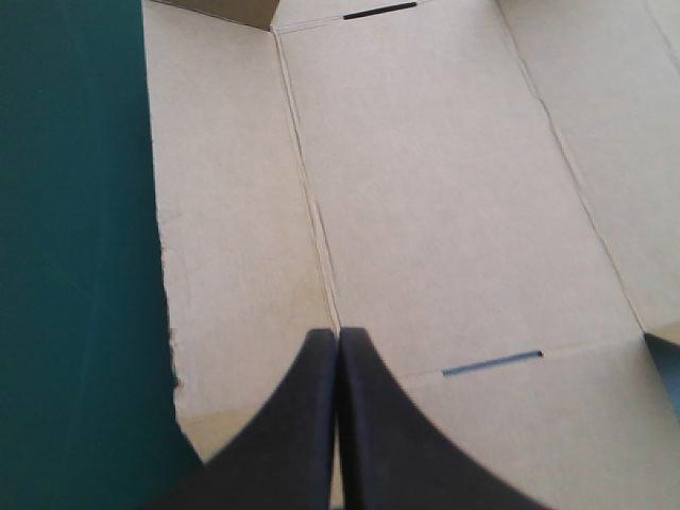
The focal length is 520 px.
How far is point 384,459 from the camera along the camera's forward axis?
69 millimetres

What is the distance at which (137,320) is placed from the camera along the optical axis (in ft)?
1.096

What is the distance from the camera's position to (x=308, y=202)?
1.153 feet

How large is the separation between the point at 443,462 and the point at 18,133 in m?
0.418

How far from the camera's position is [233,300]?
30.8cm

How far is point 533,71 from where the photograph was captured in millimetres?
382

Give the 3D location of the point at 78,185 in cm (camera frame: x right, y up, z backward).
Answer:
(-18.1, 3.1, -37.2)

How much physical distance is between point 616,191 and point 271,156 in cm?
22.9

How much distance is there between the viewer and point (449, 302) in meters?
0.325

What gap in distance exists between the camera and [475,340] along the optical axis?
1.036 feet

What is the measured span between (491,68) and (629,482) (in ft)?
0.906

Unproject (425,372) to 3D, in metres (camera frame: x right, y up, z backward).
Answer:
(0.053, -0.085, -0.311)

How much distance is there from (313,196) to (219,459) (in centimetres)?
29.0

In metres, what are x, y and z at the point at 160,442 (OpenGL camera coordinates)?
(-0.101, -0.124, -0.306)

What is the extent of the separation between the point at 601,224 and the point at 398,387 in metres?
0.295

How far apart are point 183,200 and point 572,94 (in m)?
0.276

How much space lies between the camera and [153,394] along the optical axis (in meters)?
0.317

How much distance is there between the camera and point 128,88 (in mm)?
401
